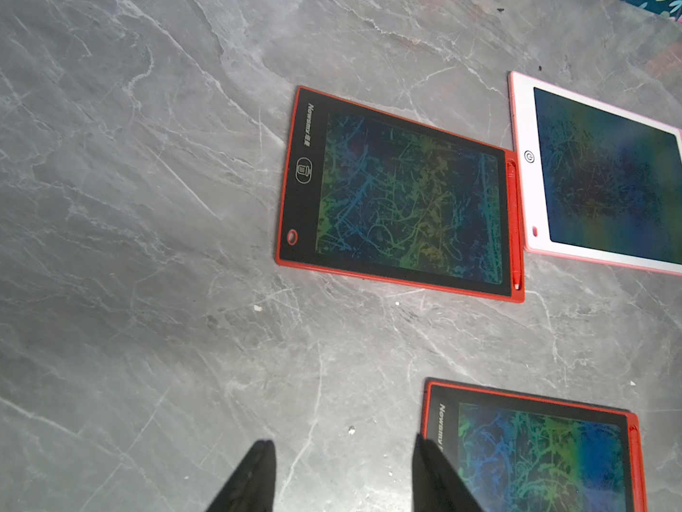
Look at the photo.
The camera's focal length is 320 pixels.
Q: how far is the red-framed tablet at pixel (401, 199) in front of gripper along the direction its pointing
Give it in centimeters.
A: 20.9 cm
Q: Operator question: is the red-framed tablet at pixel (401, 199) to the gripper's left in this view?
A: no
